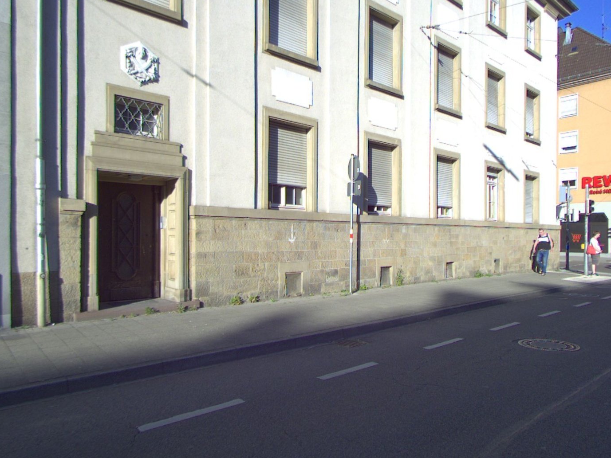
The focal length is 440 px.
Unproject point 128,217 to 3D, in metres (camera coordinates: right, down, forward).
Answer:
(-3.30, -0.20, 8.16)

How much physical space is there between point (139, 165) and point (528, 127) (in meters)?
16.6

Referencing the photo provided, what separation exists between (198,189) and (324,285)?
3776 millimetres

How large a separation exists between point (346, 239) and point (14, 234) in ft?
22.6

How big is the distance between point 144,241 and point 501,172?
43.2 ft

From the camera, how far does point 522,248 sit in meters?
17.3

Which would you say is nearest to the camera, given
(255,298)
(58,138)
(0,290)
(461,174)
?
(0,290)

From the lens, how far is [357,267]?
1112 cm

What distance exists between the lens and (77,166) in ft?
23.1

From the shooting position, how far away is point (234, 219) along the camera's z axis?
878 cm

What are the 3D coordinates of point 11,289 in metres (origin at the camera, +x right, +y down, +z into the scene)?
(-4.21, 0.84, 6.28)

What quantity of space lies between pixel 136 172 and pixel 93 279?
73.8 inches

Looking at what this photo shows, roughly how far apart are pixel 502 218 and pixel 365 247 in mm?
7566

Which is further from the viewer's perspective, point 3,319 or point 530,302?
point 530,302

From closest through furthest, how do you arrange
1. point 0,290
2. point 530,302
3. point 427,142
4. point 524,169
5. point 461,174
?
1. point 0,290
2. point 530,302
3. point 427,142
4. point 461,174
5. point 524,169

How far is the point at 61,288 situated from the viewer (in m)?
6.76

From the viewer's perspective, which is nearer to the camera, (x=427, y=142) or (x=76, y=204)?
(x=76, y=204)

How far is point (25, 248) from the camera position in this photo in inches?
255

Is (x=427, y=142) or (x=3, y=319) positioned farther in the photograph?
(x=427, y=142)

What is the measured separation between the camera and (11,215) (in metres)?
6.33

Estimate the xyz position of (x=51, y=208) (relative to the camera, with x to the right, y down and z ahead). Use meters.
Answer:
(-3.88, -0.30, 6.71)

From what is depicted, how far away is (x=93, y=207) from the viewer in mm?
7143

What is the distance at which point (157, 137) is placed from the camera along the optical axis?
812 centimetres
